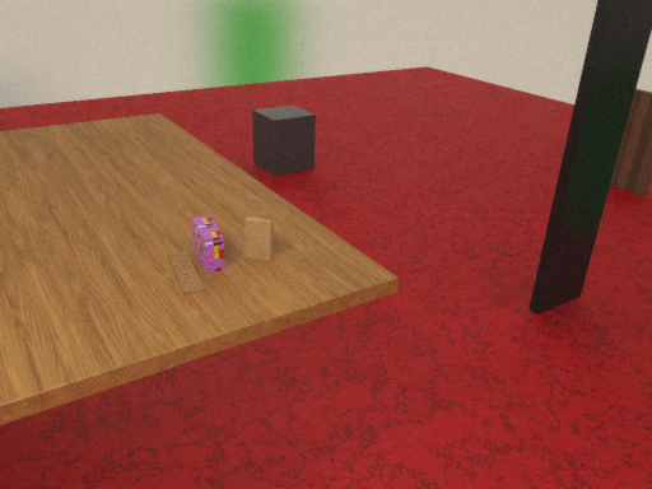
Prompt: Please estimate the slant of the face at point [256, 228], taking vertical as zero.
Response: around 1 degree

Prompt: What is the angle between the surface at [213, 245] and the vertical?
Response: around 1 degree

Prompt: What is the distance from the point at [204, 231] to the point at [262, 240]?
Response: around 9.6 cm

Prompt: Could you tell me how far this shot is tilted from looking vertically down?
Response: around 63 degrees

